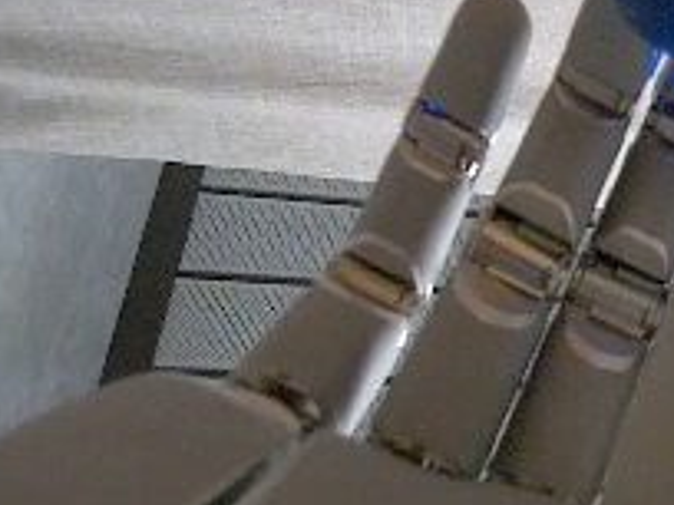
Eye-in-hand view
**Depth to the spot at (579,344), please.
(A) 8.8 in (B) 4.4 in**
B

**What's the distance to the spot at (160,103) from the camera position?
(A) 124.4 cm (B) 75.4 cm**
B

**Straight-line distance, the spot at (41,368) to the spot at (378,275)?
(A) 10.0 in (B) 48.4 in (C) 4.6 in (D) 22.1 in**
B

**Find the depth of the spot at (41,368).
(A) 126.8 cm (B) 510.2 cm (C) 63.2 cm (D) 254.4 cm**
A

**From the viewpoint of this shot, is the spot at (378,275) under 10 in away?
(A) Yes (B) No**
A

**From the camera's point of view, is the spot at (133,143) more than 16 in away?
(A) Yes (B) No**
A

